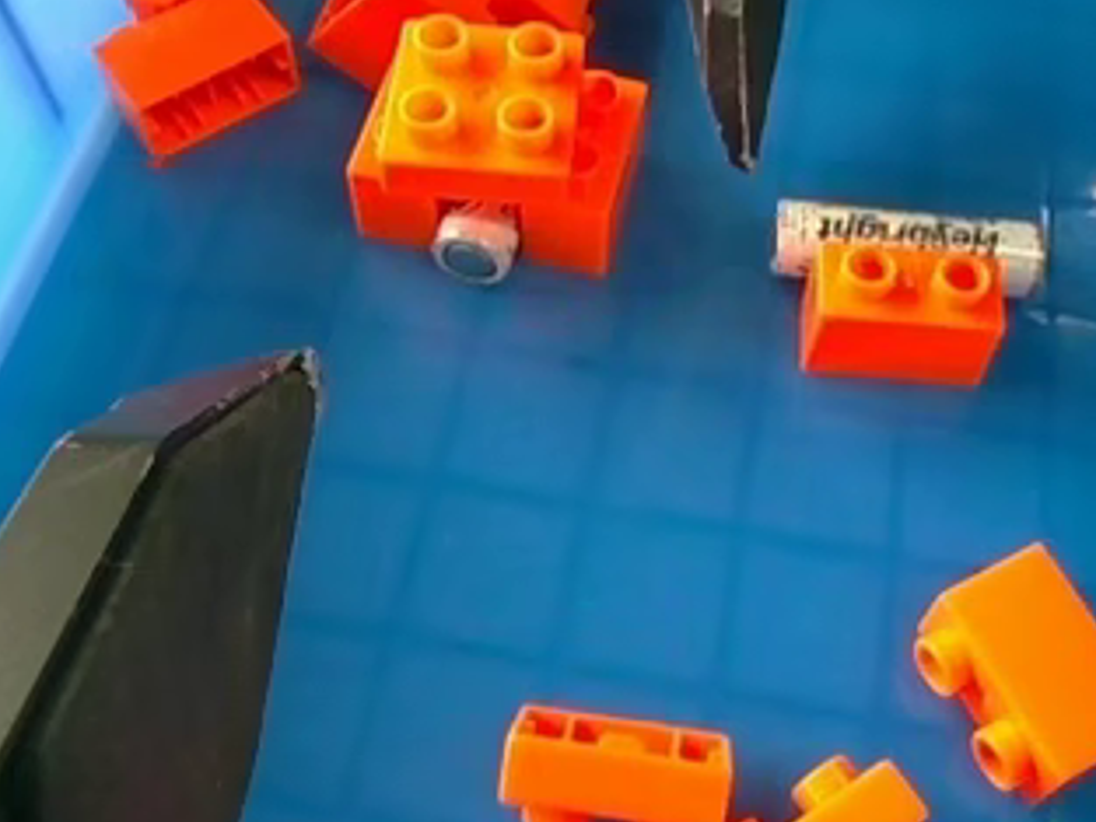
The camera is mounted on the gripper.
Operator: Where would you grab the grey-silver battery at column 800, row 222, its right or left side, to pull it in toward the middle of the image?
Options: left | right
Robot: left
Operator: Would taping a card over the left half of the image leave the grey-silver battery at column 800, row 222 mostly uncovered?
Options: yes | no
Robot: yes
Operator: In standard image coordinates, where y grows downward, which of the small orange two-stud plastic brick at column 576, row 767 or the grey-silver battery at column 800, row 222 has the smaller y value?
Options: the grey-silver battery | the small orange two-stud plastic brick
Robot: the grey-silver battery
